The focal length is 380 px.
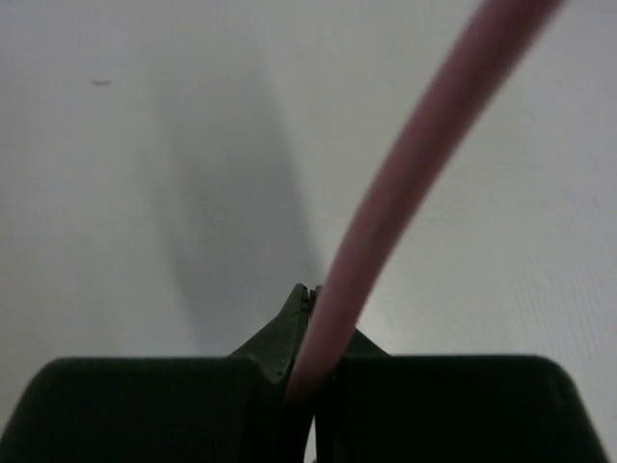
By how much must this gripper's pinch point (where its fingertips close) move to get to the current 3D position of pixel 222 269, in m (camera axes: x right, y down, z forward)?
(-0.049, -0.003, 0.065)

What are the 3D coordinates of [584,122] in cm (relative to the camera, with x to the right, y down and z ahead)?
(16.3, -6.7, 22.5)

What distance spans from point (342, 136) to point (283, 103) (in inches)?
1.52

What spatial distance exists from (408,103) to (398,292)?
0.360 ft

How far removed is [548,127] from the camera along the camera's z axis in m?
0.224

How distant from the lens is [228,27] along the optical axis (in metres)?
0.217

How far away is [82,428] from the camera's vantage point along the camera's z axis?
1.19 inches

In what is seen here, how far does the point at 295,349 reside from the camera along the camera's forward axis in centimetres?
8.4

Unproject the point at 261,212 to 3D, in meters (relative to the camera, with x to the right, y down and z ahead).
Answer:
(-0.029, -0.012, 0.215)

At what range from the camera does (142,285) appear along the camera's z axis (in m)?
0.211

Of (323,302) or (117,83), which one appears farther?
(117,83)

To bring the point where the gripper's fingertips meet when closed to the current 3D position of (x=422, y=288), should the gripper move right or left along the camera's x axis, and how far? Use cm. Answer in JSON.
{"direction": "right", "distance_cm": 6.5}

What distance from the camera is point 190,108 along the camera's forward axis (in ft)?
0.705

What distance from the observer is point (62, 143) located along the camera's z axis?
21.1cm

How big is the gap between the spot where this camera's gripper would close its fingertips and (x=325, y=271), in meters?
0.068

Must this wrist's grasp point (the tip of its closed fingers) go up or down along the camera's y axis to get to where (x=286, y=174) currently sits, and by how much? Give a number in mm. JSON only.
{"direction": "up", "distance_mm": 57}

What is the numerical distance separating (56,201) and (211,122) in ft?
0.320

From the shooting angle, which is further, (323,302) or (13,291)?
(13,291)

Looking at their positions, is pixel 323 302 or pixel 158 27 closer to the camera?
pixel 323 302

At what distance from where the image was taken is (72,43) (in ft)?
0.699

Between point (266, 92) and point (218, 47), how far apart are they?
0.038 m

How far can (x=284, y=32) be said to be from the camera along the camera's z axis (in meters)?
0.218

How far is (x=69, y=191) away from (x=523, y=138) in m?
0.263

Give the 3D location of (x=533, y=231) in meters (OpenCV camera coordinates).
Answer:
(0.130, -0.001, 0.222)

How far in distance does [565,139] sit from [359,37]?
0.449 ft
